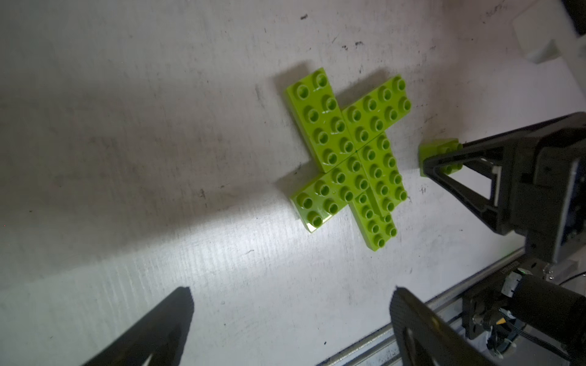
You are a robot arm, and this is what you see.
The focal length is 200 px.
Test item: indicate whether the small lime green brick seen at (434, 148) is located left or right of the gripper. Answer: Right
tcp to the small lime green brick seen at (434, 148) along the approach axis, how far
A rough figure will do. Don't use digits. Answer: One hundred thirty-one millimetres
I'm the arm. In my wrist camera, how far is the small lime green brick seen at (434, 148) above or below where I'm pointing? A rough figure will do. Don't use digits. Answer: Twenty-six millimetres up
